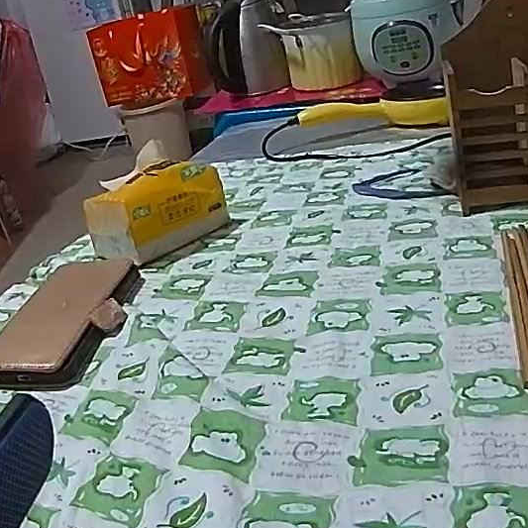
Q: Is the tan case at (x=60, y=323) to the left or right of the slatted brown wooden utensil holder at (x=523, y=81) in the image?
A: left
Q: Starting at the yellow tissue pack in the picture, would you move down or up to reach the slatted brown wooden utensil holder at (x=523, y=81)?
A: up
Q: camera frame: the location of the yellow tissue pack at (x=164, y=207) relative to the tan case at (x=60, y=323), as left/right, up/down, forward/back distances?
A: right by 5.3 centimeters, then up by 9.1 centimeters, then forward by 13.2 centimeters
